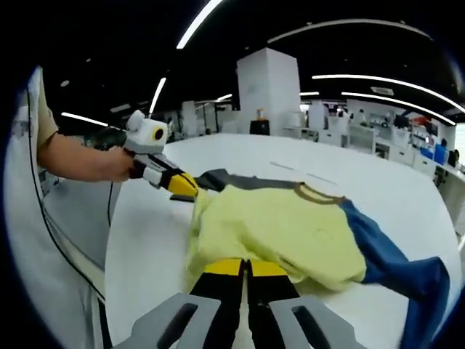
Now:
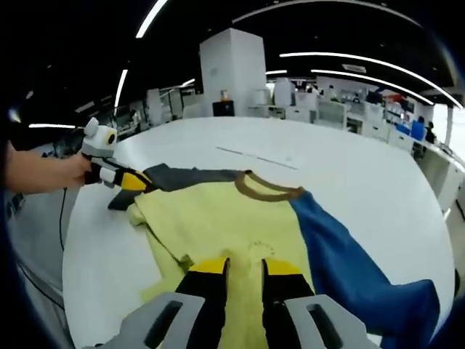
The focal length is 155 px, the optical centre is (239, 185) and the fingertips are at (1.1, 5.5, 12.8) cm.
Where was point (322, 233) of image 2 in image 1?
[362, 225]
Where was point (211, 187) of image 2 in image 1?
[275, 191]
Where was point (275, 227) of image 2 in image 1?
[329, 220]
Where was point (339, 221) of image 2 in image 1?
[371, 219]
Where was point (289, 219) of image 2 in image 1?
[339, 215]
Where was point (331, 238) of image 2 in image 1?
[368, 229]
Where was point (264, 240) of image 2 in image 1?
[323, 228]
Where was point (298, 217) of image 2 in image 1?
[346, 214]
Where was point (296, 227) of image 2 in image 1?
[344, 220]
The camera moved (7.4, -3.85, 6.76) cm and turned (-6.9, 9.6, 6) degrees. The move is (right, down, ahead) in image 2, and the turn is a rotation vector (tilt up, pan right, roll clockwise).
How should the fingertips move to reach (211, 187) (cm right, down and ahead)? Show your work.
Same point in image 1: (275, 191)
Lens distortion: small
With the camera's turn undone = (275, 191) rotated by (6.9, -9.6, -6) degrees = (248, 170)
Disparity in x = 248 − 211 = 37 px
Pixels from centre = 248 − 239 = 9 px
Depth = (focal length × move right − pixels from centre × move ahead) ÷ disparity = (155 × 7.4 − 9 × 6.76) ÷ 37 = (1147 − 60.84) ÷ 37 = 1086.16 ÷ 37 = 29.4 cm
Right of the camera ≈ -5.5 cm
Down from the camera ≈ 0.3 cm
Offset = (right, down, depth) − fingertips = (-5.5, 0.3, 29.4) − (1.1, 5.5, 12.8) = (-6.6, -5.2, 16.6) cm
If I closed now, would that point be between the fingertips? no
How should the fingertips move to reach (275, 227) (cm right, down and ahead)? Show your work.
Same point in image 1: (329, 220)
Lens distortion: significant, but it mostly cancels in the depth
With the camera's turn undone = (329, 220) rotated by (6.9, -9.6, -6) degrees = (298, 192)
Disparity in y = 192 − 227 = -35 px
Pixels from centre = 192 − 185 = 7 px
Depth = (focal length × move down − pixels from centre × move ahead) ÷ disparity = (155 × (-3.85) − 7 × 6.76) ÷ (-35) = (-596.75 − 47.32) ÷ (-35) = -644.07 ÷ (-35) = 18.4 cm
Right of the camera ≈ 4.5 cm
Down from the camera ≈ 5.2 cm
Offset = (right, down, depth) − fingertips = (4.5, 5.2, 18.4) − (1.1, 5.5, 12.8) = (3.4, -0.3, 5.6) cm
If I closed now, would that point be between the fingertips? no
